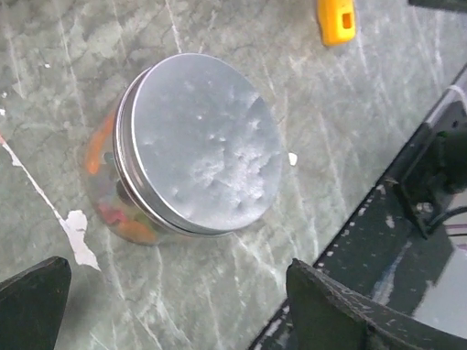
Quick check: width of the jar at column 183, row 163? 0.101 meters
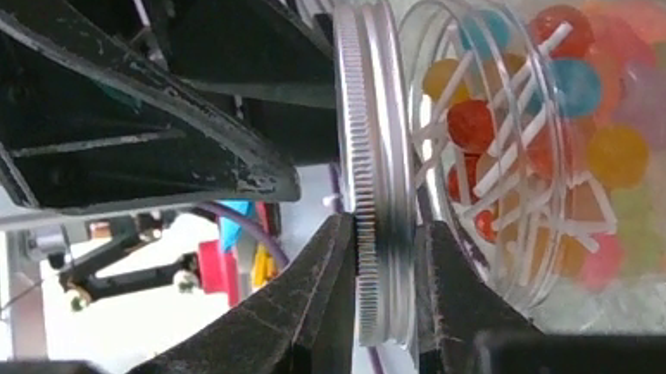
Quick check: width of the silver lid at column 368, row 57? 0.013 meters
